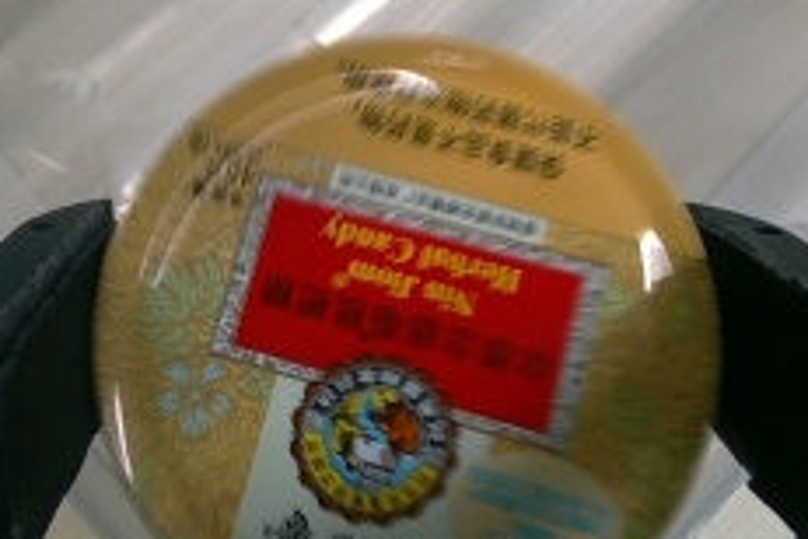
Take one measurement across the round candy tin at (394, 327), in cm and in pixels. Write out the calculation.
Real size: about 6.5 cm
Endpoints: (99, 327), (715, 327)
Apparent size = 715 - 99 = 616 px
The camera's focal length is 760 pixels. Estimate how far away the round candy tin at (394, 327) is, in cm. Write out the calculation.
Depth = focal length * real size / apparent size = 760 * 6.5 / 616 = 8.0 cm
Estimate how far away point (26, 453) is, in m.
0.070
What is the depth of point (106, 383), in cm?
8.2
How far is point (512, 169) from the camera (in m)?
0.079
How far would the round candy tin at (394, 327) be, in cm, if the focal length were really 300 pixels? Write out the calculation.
Depth = focal length * real size / apparent size = 300 * 6.5 / 616 = 3.2 cm
